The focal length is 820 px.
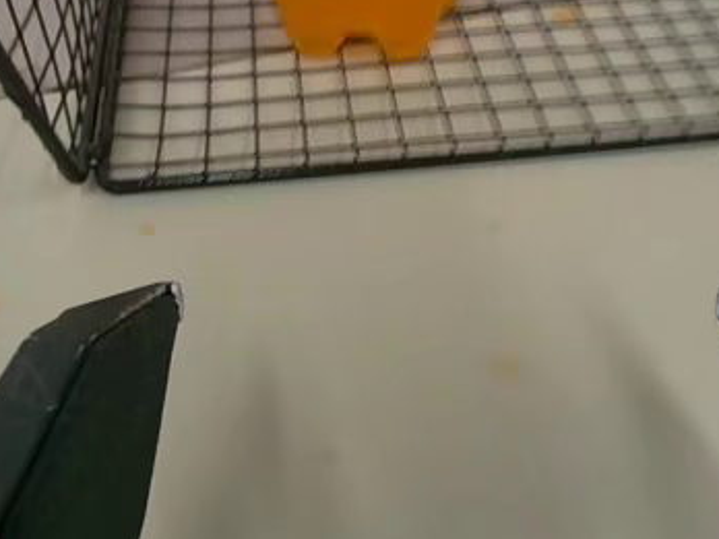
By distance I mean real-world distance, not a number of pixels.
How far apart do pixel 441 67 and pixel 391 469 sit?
0.123 m

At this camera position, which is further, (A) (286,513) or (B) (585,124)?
(B) (585,124)

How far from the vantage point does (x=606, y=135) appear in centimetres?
20.7

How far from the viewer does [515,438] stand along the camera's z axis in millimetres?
158

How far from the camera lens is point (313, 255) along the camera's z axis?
19.7 cm

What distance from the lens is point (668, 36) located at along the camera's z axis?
0.236 m

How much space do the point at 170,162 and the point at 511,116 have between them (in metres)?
0.090

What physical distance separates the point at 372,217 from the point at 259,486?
77 mm

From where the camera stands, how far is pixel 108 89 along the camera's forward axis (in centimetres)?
22.5

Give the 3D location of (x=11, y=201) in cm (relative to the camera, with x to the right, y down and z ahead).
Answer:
(-9.1, -1.8, 21.5)

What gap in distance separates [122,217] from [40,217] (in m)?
0.022

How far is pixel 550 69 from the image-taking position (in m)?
0.229

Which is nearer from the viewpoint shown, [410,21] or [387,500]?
[387,500]

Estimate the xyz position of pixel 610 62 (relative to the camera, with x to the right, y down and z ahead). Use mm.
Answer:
(71, -59, 230)

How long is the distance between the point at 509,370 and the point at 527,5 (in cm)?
13.3

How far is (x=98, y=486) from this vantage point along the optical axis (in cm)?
7.6

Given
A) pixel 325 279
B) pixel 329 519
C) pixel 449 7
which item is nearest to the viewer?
pixel 329 519

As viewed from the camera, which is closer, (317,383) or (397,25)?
(317,383)

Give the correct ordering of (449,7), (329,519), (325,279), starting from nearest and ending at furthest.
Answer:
1. (329,519)
2. (325,279)
3. (449,7)

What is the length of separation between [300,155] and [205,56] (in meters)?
0.053

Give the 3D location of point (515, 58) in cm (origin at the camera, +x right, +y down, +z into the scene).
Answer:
(4.5, -6.1, 23.3)

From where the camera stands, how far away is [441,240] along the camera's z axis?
0.648ft

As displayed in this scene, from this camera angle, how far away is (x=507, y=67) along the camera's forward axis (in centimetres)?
23.1
